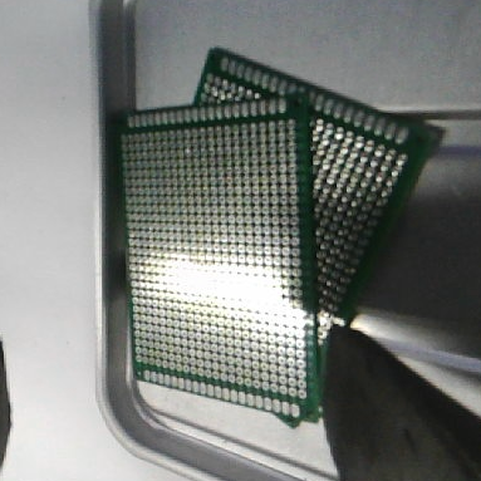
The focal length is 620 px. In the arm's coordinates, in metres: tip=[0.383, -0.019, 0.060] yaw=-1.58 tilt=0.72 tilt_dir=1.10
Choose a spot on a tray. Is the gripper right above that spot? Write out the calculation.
Tray: at (423, 23)
Where the gripper would land: (291, 326)
Gap right in the image ≈ 0.032 m
Gap up in the image ≈ 0.069 m
Image right, in the arm's axes = (cos(yaw), sin(yaw)) = (cos(-1.58), sin(-1.58)) = (-0.009, -1.000)
Image up, in the arm's axes = (-sin(yaw), cos(yaw)) = (1.000, -0.009)
Move = gap right × image right + gap up × image up = 0.032 × (-0.009, -1.000) + 0.069 × (1.000, -0.009) = (0.069, -0.033) m
Target = tip + move = (0.383, -0.019) + (0.069, -0.033) = (0.452, -0.052) m
Distance to move = √(0.069² + (-0.033)²) = 0.076 m
Lined up (within 0.02 m)? 0.076 ≥ 0.02, so no
